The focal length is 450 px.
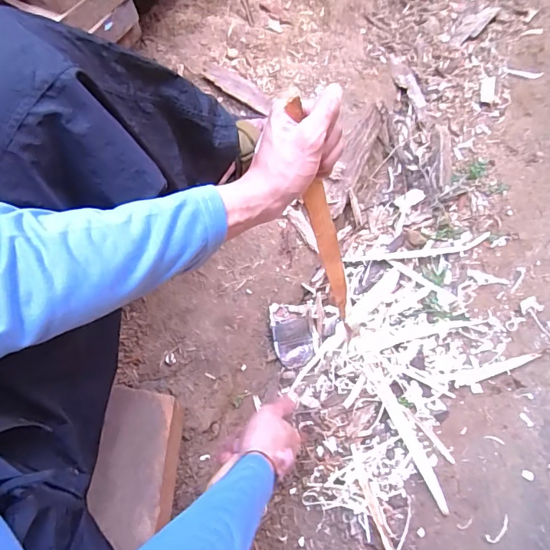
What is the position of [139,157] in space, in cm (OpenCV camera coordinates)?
(-11.2, -9.8, 37.7)

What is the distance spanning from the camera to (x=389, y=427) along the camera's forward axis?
2.370 feet

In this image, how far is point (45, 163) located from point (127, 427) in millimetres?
334

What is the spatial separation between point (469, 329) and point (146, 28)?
86.0 centimetres

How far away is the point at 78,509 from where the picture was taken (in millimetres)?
423

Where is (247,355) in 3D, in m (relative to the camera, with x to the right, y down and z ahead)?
(-0.045, 0.129, 0.725)

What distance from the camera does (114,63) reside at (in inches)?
16.36

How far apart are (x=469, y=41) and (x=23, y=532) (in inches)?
47.20

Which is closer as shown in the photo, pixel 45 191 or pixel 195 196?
pixel 45 191

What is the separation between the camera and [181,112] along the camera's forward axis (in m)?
0.523

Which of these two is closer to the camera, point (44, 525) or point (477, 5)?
point (44, 525)

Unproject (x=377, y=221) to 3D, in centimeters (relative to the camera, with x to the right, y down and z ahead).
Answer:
(19.4, -10.1, 86.2)

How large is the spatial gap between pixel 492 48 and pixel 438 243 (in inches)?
21.24

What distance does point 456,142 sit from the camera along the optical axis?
95.3cm

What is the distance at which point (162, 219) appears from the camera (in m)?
0.363

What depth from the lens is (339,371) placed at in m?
0.763

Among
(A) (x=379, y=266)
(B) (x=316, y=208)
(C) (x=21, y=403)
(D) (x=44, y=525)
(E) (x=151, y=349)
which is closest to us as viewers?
(D) (x=44, y=525)

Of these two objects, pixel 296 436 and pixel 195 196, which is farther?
pixel 296 436

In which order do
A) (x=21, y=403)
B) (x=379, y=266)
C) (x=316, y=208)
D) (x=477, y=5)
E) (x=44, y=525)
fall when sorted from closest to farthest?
(x=44, y=525), (x=21, y=403), (x=316, y=208), (x=379, y=266), (x=477, y=5)

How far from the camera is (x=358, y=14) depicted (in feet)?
3.439

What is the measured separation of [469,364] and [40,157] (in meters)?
0.683

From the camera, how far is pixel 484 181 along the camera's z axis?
0.893 m

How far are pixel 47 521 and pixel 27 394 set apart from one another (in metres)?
0.107
